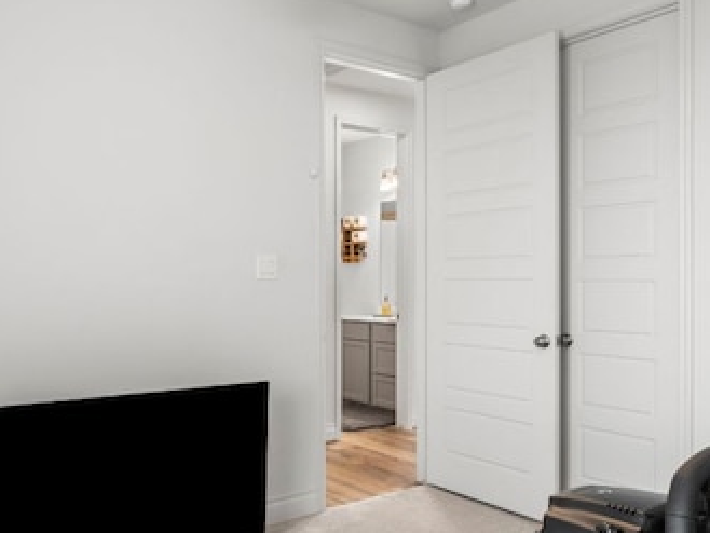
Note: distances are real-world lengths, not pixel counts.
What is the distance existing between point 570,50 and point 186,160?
6.69 ft

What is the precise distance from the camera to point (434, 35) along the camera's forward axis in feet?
13.7

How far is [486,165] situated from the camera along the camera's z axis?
12.3 ft

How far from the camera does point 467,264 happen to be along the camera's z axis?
3.84 meters

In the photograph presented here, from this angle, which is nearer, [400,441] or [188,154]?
[188,154]

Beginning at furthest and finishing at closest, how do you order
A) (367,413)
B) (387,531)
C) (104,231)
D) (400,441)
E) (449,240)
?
(367,413) > (400,441) > (449,240) > (387,531) > (104,231)

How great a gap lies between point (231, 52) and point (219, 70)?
12 cm

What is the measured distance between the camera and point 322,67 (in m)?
3.51

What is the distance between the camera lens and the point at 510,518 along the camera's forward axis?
3.51 meters

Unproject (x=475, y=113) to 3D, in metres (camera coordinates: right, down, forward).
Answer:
(0.62, -0.83, 3.82)

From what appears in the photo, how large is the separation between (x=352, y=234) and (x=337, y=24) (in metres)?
3.23

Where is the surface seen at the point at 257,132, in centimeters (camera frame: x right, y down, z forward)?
(-49, -65, 321)

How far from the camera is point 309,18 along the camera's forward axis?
345 centimetres

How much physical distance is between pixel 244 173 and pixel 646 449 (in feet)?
7.37

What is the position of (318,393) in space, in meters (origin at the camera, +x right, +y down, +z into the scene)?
(-0.21, 0.66, 3.43)

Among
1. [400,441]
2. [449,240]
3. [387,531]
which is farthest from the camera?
[400,441]

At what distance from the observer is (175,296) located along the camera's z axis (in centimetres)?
288

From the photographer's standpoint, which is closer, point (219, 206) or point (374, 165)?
point (219, 206)

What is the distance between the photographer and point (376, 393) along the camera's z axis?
5926 millimetres

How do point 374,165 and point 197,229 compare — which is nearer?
point 197,229

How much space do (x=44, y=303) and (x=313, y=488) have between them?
1.71 m

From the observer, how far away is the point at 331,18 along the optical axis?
11.7ft

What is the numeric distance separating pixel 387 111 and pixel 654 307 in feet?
9.27
